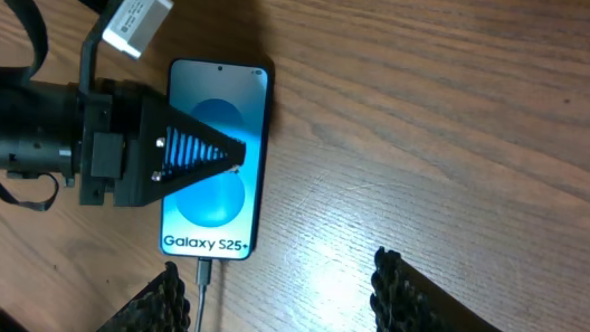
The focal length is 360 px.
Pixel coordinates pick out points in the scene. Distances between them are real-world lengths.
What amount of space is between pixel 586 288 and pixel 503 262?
0.134ft

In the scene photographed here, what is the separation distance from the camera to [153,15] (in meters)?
0.20

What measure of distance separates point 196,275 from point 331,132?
0.19 m

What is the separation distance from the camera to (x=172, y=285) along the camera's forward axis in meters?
0.09

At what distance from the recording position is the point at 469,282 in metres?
0.24

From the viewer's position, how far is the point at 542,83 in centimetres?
21.0

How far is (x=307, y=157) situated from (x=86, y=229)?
0.928ft

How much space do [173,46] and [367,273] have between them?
24.2cm

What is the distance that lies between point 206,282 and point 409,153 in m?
0.20

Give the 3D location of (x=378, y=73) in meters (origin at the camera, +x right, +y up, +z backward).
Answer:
(0.054, 0.061, -0.243)

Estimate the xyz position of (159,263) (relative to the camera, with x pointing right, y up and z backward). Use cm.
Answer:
(-13.5, -9.7, -35.3)

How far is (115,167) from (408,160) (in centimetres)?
18.1

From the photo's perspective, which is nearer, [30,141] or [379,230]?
[30,141]

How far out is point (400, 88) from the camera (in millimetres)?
239

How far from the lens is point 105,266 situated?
0.39 m

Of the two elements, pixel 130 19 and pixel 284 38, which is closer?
pixel 130 19

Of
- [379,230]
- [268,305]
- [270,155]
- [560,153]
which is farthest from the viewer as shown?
[268,305]

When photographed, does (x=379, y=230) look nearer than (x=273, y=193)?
Yes

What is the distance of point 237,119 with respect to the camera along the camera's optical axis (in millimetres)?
269

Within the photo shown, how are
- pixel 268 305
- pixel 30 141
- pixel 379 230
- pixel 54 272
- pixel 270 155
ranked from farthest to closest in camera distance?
pixel 54 272 > pixel 268 305 > pixel 270 155 > pixel 379 230 > pixel 30 141

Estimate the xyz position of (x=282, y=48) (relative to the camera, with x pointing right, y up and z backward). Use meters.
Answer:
(-0.010, 0.087, -0.266)

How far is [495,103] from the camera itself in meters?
0.22

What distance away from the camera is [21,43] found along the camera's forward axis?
388mm
